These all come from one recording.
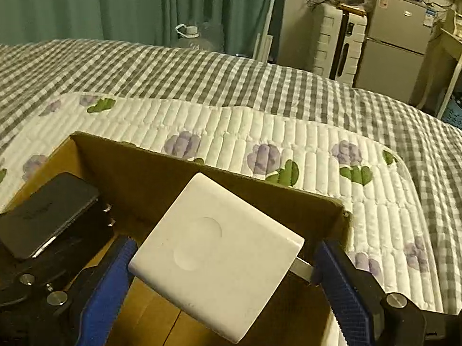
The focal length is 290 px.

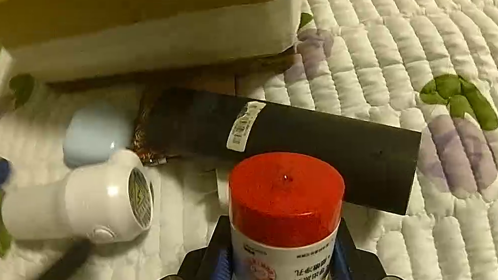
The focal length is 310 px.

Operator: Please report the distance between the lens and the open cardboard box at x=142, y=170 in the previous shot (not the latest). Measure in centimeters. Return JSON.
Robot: {"answer_cm": 21.8}
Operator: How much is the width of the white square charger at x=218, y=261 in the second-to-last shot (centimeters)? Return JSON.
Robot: {"answer_cm": 4.9}
